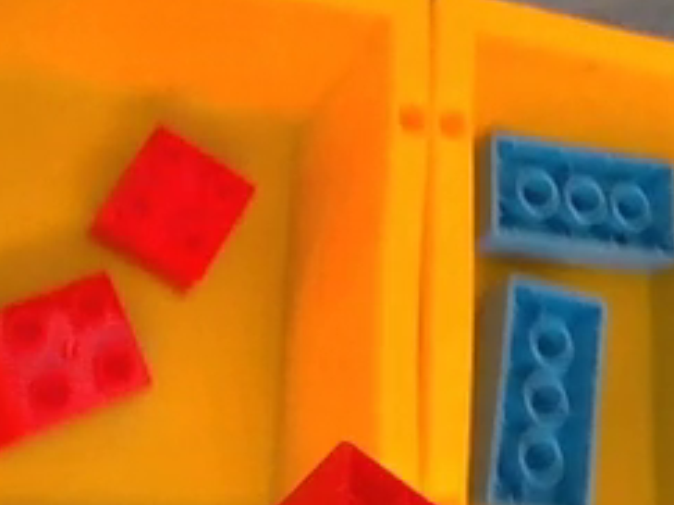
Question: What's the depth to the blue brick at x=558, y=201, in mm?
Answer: 323

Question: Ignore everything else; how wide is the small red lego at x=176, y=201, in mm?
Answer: 30

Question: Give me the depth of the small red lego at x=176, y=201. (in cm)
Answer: 28

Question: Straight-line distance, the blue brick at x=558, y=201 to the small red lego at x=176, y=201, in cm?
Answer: 11

